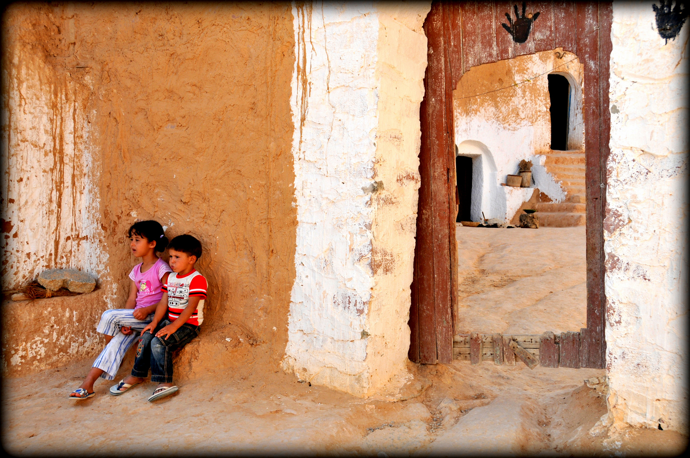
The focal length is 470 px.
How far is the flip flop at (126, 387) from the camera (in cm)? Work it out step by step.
Opposite edges: (109, 392), (138, 383)
Physical span ≈ 17.9 cm
Apparent span = √((138 - 109)² + (392 - 383)²) = 30 px
Distance from the camera = focal length · physical span / apparent span = 470 · 17.9 / 30 = 280.4 cm
